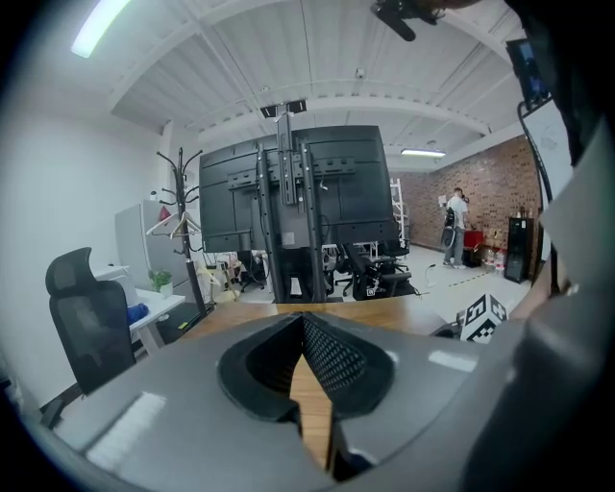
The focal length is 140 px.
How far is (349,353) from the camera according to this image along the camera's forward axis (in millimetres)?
62

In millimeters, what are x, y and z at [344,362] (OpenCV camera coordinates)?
(22, 64, 64)

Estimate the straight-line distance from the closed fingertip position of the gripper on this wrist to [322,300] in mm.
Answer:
608

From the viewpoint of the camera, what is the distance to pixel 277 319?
0.310 ft

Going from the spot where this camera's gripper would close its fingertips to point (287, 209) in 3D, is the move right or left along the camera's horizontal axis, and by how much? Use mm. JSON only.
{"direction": "left", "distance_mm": 90}

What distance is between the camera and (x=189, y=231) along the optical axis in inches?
35.89

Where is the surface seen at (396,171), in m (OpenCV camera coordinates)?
(2.511, -1.985, 3.309)

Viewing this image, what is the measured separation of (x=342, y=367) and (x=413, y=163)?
15.044 feet

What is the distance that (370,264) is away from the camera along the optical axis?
1.518 meters

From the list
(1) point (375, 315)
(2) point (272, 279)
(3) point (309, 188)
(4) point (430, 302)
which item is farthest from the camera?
(4) point (430, 302)

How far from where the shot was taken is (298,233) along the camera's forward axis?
72.2 cm

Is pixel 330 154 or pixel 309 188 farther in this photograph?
pixel 330 154

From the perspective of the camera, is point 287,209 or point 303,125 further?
point 303,125

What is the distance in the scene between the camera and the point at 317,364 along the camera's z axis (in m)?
0.085

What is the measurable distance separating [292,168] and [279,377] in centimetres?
72.1

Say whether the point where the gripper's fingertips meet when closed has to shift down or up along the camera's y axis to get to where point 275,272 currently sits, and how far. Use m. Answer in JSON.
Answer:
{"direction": "down", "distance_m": 0.079}

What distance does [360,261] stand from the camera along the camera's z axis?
1310 mm

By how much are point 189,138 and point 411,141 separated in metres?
4.377

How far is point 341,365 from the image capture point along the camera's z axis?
0.214 ft

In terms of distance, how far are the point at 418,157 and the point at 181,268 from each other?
5.278 m

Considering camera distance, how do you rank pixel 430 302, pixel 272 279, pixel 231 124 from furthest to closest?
1. pixel 231 124
2. pixel 430 302
3. pixel 272 279

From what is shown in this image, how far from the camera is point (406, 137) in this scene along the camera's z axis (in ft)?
7.678

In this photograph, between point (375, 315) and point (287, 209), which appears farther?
point (287, 209)

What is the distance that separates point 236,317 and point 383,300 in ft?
2.186

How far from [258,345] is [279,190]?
72.6 cm

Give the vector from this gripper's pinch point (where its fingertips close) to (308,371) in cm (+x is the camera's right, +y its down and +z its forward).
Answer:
(0.5, 27.7, 19.5)

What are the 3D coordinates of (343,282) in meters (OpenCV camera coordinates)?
(0.675, 0.646, 2.387)
